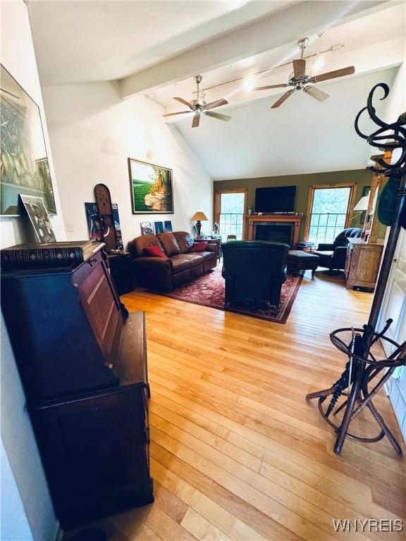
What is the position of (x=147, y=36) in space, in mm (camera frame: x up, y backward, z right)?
(2262, -2023, -534)

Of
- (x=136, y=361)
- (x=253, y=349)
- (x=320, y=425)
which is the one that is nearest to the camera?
(x=136, y=361)

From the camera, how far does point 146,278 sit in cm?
382

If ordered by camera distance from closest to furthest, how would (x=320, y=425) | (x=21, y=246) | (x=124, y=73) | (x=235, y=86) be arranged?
(x=21, y=246)
(x=320, y=425)
(x=124, y=73)
(x=235, y=86)

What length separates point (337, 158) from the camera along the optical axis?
5.27m

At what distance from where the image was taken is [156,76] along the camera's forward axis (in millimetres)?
3008

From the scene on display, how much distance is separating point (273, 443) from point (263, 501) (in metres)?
0.30

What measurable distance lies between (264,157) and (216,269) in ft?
10.8

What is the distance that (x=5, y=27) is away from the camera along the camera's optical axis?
1.00 meters

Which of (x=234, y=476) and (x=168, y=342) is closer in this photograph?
(x=234, y=476)

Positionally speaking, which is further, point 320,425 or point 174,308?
point 174,308

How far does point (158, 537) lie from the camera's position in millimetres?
933

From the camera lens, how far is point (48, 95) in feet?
8.97

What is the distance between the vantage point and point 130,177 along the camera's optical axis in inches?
157

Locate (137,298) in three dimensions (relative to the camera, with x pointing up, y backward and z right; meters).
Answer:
(-0.47, -3.53, -1.10)

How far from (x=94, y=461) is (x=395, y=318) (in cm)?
243

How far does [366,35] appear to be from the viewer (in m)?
2.90

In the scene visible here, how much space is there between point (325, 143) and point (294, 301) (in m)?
4.06

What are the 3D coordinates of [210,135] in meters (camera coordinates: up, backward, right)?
(3.36, -5.22, 0.18)

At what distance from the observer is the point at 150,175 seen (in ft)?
14.5

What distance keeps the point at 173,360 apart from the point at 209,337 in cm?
53

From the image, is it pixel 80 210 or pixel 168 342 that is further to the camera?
pixel 80 210

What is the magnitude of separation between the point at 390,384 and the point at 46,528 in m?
2.25
